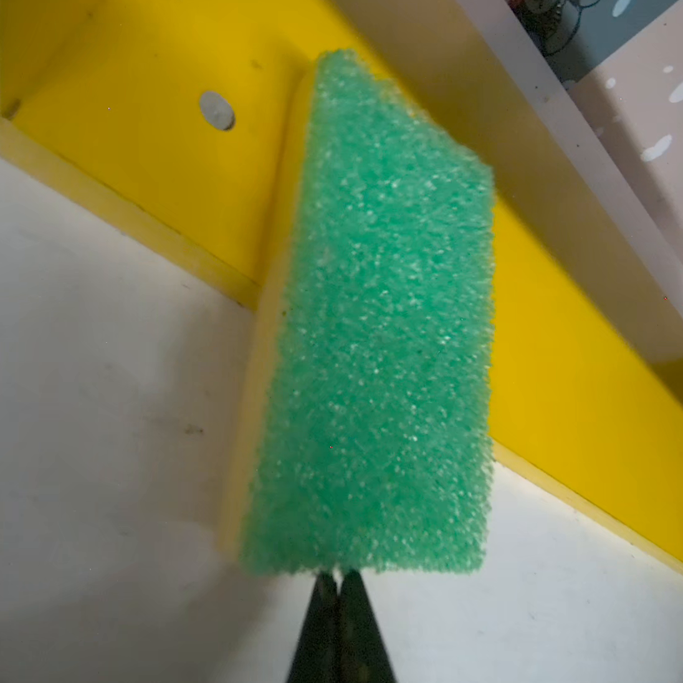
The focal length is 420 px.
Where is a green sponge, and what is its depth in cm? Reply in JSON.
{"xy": [360, 480], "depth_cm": 9.1}
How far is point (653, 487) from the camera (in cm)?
24.4
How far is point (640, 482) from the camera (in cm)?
23.4
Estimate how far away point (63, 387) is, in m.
0.086
